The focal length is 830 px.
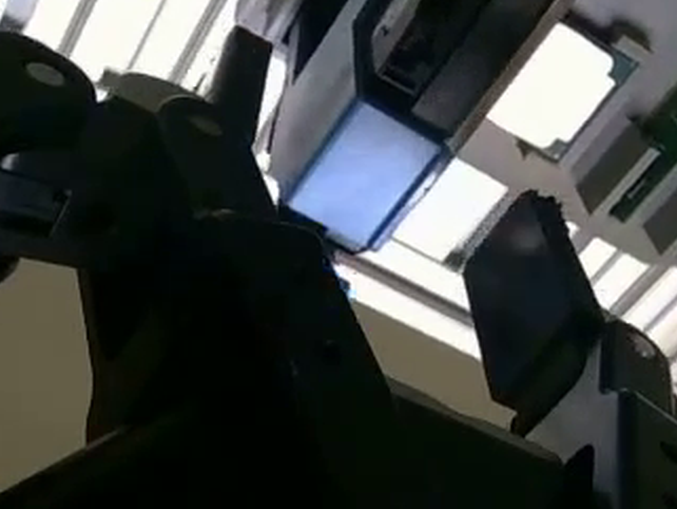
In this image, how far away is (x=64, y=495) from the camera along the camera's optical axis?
65mm

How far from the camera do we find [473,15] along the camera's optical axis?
0.140 metres

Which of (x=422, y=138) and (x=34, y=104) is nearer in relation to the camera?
(x=34, y=104)

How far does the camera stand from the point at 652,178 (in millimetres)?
298

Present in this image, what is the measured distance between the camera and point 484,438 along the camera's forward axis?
0.292 ft

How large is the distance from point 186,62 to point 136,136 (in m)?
0.218

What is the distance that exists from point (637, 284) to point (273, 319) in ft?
1.055

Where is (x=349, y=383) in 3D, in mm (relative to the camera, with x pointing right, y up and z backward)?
(1, -11, -75)

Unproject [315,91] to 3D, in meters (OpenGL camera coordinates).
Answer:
(-0.005, 0.034, -0.171)

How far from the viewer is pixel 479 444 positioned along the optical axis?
0.288 feet

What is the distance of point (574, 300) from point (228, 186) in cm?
5.3

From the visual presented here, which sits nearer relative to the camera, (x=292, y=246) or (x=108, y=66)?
(x=292, y=246)

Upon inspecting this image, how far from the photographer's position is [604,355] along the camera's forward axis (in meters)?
0.110

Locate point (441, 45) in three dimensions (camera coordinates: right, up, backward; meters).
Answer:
(0.018, 0.037, -0.143)

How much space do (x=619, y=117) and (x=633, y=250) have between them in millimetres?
64

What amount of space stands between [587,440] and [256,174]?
0.051 meters

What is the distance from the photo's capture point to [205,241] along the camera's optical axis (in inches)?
3.41

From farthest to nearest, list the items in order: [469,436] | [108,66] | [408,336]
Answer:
1. [408,336]
2. [108,66]
3. [469,436]

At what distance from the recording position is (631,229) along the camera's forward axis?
33.8cm

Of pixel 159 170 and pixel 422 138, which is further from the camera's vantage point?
pixel 422 138

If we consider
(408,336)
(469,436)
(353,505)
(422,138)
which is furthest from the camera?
(408,336)

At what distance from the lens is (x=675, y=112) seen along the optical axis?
29.7cm

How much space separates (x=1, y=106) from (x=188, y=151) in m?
0.022
